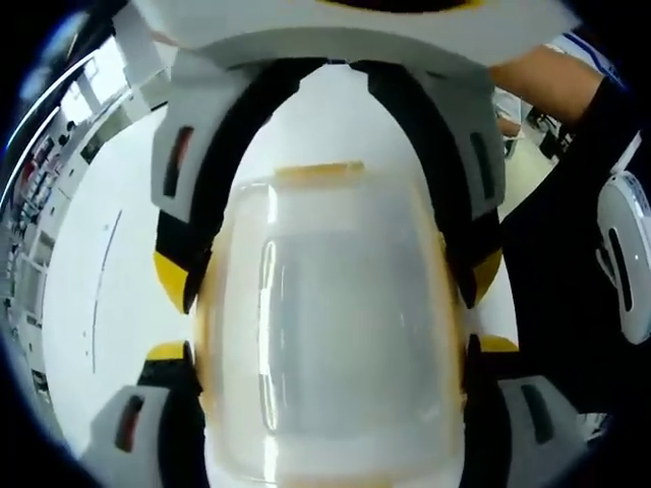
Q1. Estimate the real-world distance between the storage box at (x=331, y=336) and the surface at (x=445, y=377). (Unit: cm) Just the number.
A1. 11.3

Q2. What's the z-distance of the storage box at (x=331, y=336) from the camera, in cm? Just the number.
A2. 16.8

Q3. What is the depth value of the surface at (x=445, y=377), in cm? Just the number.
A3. 14.4

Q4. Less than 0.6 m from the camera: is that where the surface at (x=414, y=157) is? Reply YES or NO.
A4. YES

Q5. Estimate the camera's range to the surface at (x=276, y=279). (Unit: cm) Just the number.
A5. 19.1

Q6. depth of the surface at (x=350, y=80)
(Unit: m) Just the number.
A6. 0.370

